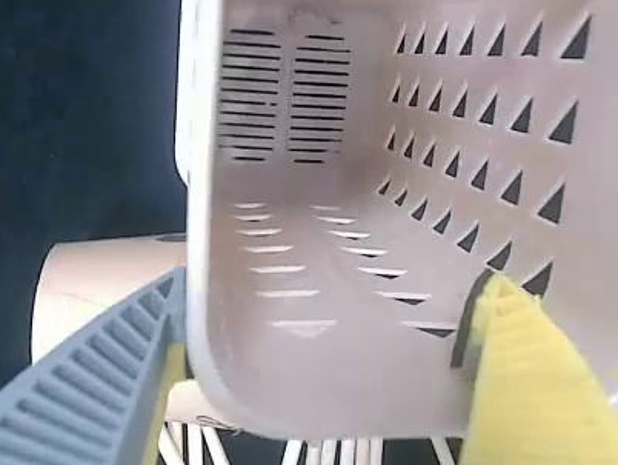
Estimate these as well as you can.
The depth of the spot at pixel <34, 462> is 8.5 cm.
A string stretched from the spot at pixel <79, 145> to the spot at pixel <34, 462> would measure 17.8 cm.
The spot at pixel <268, 176> sits 24.4 cm from the camera.
The camera sees the spot at pixel <305, 154> at a depth of 24.8 cm.
